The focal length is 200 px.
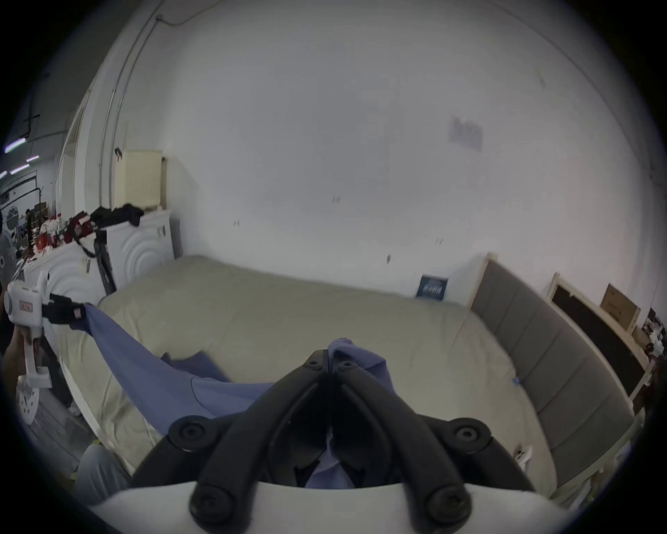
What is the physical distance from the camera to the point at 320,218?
3.556 feet

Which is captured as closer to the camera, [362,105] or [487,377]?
[487,377]

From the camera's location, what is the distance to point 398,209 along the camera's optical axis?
3.268 ft

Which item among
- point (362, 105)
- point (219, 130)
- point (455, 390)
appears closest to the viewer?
point (455, 390)

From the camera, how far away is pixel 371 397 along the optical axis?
0.210 ft

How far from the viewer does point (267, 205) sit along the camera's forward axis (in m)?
1.106

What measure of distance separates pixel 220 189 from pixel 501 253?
6.139ft

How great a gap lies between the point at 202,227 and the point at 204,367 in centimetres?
113.1

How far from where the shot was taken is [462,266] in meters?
1.030

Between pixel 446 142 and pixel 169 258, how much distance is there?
2001 mm

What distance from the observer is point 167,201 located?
1219 millimetres

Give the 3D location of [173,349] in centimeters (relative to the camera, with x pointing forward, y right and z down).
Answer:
(49.1, -55.0, 28.2)

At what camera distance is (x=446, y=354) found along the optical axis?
0.638 metres

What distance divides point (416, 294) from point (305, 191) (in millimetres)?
897

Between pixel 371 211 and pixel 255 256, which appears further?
pixel 255 256

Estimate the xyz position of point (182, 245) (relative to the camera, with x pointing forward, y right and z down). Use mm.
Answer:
(1331, -1266, -183)

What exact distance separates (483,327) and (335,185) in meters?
1.074

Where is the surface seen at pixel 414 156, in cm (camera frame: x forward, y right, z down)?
(88.1, 42.9, -58.5)

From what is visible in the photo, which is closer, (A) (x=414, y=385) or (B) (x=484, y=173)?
(A) (x=414, y=385)

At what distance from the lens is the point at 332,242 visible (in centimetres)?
111.7

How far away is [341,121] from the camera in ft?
2.872

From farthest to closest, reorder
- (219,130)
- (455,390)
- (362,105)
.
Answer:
(219,130), (362,105), (455,390)

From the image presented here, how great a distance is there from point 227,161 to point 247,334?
107.7 centimetres
